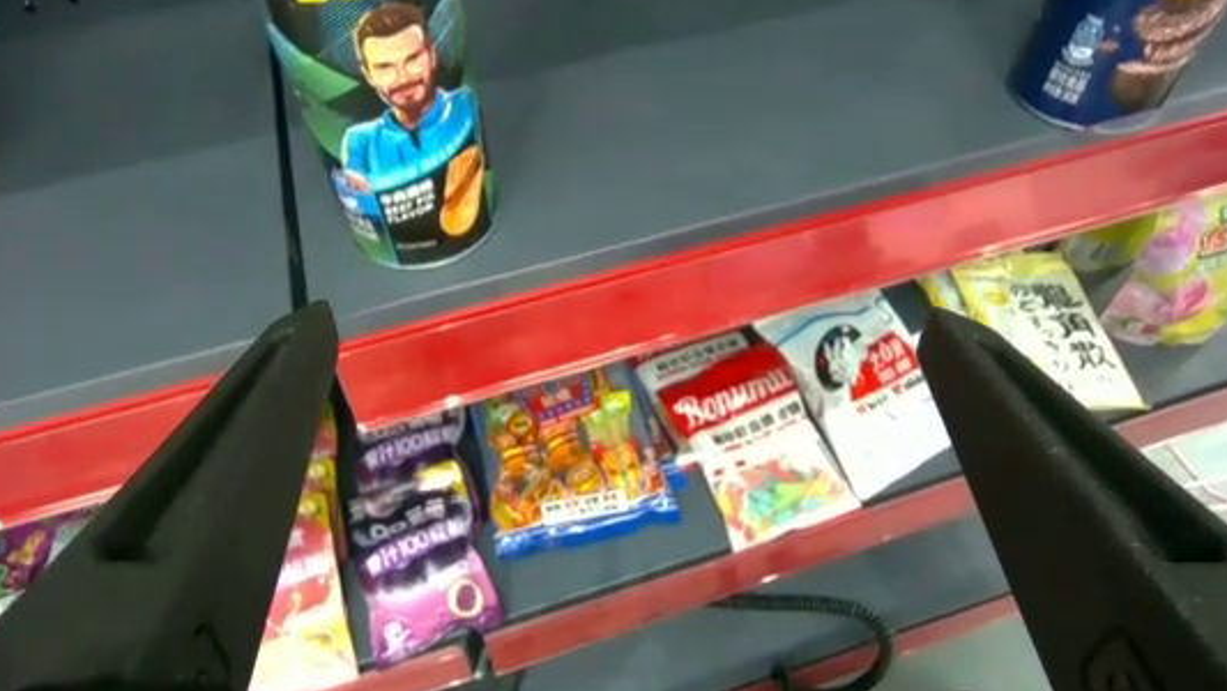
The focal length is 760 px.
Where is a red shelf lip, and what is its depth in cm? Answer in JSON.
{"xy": [436, 362], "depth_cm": 29.8}
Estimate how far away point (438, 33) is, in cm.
24.0
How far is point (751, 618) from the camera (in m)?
1.008
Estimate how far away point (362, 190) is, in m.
0.276
